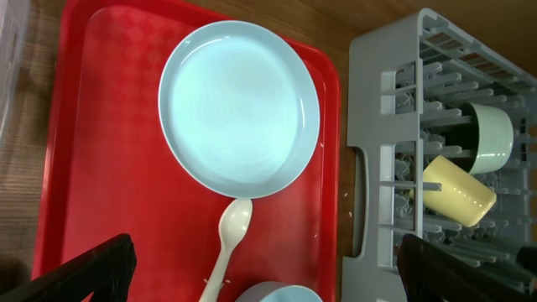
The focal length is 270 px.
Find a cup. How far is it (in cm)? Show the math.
Location: (465, 200)
Edge pixels: (440, 213), (468, 173)
Span in the image = √((468 − 440)² + (213 − 173)²) = 49 px
True span ≈ 6.4 cm
Depth = focal length × true span / span in the image = 270 × 6.4 / 49 = 35.3 cm
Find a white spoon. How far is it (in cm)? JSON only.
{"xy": [236, 217], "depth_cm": 28.0}
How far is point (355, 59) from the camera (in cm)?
39.0
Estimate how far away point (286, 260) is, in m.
0.322
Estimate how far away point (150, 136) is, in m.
0.252
